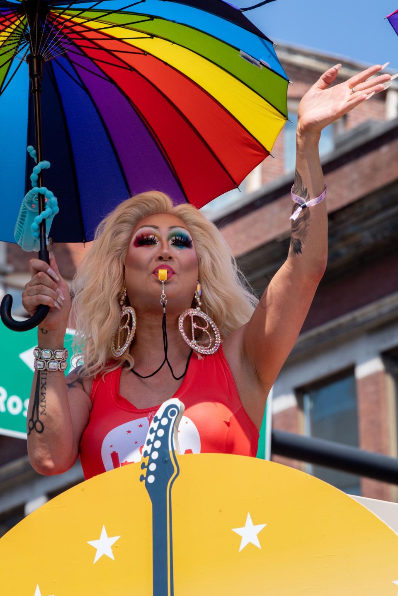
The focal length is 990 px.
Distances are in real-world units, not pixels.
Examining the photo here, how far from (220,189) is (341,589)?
1.99 metres

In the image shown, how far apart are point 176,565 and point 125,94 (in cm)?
201

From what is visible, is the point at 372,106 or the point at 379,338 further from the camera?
the point at 372,106

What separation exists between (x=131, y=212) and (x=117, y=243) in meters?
0.13

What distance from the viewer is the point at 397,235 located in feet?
44.2

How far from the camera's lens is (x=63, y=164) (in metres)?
3.90

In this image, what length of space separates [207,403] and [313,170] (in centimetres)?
82

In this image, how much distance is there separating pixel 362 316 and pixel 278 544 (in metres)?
11.3

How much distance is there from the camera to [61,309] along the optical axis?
3141 mm

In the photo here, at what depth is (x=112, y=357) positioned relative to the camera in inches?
137

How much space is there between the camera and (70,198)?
12.8 ft

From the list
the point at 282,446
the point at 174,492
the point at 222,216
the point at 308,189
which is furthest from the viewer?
the point at 222,216

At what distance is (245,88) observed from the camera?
380 centimetres

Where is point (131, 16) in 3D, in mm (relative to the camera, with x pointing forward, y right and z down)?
(3621, -245, -1026)

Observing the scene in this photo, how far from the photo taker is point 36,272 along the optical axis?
311 cm

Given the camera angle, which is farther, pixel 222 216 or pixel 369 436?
pixel 222 216

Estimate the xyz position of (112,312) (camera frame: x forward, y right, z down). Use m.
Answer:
(3.52, -0.31, 0.05)

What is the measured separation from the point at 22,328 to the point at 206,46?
136 centimetres

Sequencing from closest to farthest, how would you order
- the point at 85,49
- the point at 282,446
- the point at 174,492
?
the point at 174,492, the point at 85,49, the point at 282,446

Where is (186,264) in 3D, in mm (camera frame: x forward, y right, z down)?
(3438, -42, -117)

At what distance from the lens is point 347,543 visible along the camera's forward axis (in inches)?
94.8

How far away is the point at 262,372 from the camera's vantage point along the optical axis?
329 cm

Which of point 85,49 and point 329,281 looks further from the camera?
point 329,281
